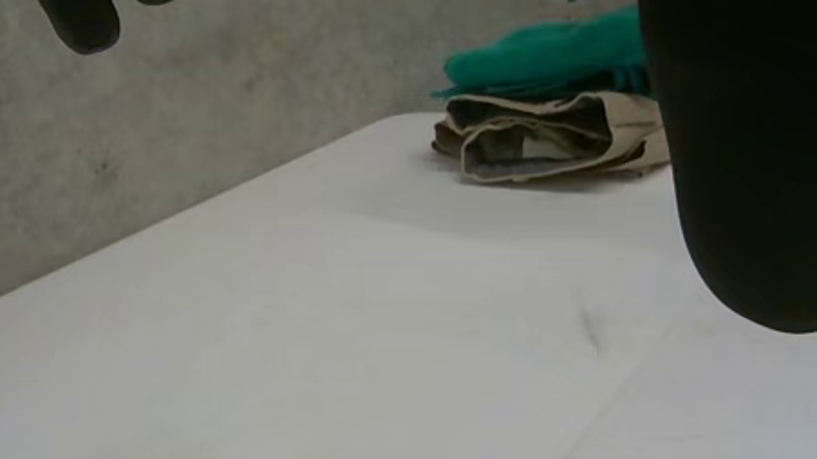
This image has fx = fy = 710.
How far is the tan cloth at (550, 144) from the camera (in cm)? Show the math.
True span: about 6.4 cm
Edges: (549, 101), (552, 175)
Apparent span = sqrt((552 - 549)^2 + (175 - 101)^2) = 74 px
Distance from the camera = focal length * true span / apparent span = 710 * 6.4 / 74 = 61.4 cm
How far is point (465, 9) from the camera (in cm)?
110.5
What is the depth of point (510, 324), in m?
0.42
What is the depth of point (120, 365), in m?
0.47
